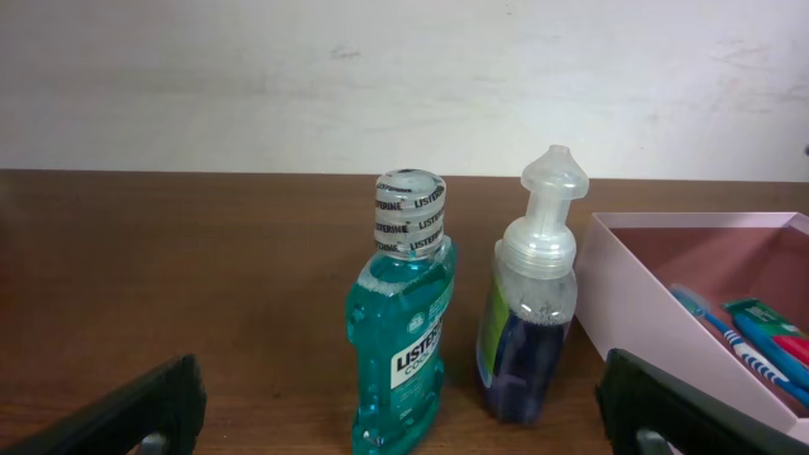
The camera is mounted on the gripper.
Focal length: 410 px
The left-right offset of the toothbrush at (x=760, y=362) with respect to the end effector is 279 mm right.
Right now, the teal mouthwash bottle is 86 mm from the gripper tips.
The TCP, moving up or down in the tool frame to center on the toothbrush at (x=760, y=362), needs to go 163 mm down.
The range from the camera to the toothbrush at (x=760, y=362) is 319 mm.
